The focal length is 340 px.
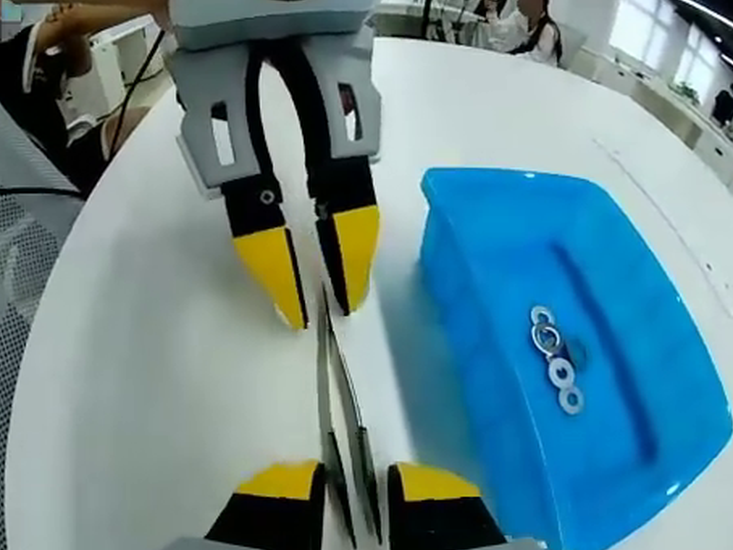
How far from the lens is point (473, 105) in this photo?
361 millimetres

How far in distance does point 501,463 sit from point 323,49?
175mm

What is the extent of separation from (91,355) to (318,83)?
0.568 feet

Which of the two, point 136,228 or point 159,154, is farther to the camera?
point 159,154

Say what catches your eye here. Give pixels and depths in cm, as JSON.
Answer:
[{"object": "tweezers", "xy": [349, 397], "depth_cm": 13.6}, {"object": "washers", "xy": [557, 362], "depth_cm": 14.4}, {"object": "container", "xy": [488, 239], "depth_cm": 19.0}]

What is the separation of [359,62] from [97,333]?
0.617 ft

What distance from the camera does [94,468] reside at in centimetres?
9.9

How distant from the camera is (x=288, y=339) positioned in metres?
0.152

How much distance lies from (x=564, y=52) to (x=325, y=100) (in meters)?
2.535

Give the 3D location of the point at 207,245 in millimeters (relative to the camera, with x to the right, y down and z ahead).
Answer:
(-94, -19, 186)

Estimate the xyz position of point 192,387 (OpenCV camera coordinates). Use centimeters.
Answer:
(-7.7, 4.9, 13.2)

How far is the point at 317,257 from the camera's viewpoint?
18.5cm

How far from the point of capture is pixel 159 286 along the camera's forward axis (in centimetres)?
16.6

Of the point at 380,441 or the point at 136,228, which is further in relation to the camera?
the point at 136,228

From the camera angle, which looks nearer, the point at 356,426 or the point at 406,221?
the point at 356,426

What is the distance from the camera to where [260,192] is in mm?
122

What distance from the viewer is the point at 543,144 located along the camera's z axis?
0.315 m

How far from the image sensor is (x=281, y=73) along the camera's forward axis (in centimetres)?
12.6
